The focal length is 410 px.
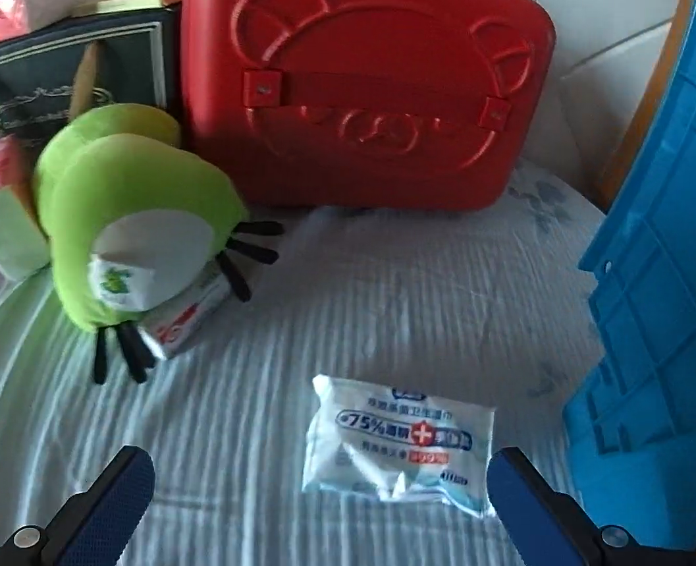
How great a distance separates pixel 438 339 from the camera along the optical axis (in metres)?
0.290

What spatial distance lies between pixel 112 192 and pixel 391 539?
241 mm

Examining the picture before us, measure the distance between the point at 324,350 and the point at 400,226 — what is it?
159 mm

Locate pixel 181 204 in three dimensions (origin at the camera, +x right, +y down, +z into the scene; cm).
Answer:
(-9.0, -4.5, 20.8)

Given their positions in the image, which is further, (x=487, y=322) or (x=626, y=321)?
(x=487, y=322)

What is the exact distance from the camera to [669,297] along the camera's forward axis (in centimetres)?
12.9

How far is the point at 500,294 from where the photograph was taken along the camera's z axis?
0.334m

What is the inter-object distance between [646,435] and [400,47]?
0.276 metres

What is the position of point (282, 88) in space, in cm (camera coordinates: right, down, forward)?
(-4.4, -13.9, 26.3)

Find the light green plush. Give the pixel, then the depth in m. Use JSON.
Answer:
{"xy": [131, 205], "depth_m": 0.188}

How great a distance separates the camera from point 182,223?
0.207 metres

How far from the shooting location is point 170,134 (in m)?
0.279

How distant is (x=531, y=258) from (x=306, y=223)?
0.738 ft

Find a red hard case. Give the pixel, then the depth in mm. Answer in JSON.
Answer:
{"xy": [369, 73], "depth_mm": 266}

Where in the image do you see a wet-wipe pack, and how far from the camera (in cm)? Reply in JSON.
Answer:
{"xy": [399, 445], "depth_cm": 20.7}

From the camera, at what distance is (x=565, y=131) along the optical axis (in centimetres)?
56.2

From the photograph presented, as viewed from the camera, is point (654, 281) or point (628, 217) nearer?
point (654, 281)

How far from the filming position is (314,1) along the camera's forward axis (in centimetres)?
22.1

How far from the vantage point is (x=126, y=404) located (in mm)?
215

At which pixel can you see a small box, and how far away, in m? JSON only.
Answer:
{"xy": [191, 313], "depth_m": 0.249}

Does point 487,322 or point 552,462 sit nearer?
point 552,462
